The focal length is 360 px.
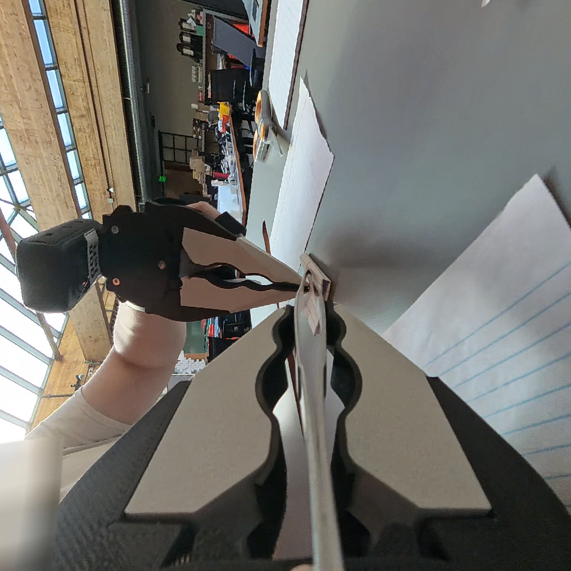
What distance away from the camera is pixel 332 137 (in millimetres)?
259

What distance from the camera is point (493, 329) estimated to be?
105mm

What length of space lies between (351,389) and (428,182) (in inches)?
3.71

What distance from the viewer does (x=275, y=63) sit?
0.448 metres

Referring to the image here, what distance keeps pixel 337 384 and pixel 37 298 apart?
0.655 ft

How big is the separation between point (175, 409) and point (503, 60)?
135 millimetres

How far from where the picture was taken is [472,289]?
0.377 ft

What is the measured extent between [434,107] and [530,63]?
44 mm

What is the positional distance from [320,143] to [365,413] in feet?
0.799

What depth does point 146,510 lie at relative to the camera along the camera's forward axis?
6.1cm

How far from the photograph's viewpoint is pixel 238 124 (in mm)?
4968

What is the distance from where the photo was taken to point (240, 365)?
100mm

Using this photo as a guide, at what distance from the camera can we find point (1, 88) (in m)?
4.853

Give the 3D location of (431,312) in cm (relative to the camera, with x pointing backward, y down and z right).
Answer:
(-13.5, 1.2, 5.6)

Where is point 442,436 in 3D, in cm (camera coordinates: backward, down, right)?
(-7.1, 3.3, 3.4)

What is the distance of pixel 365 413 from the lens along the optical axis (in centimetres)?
7.9

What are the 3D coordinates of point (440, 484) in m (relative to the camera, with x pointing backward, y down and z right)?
(-0.061, 0.038, 0.029)
